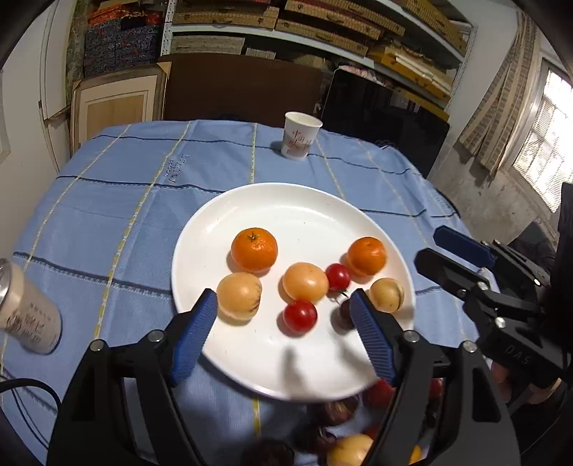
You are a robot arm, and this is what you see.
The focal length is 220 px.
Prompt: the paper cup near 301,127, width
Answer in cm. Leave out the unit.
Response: 6.0

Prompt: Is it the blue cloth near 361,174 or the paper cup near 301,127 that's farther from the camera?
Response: blue cloth

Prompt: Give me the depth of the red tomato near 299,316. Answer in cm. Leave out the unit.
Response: 17.5

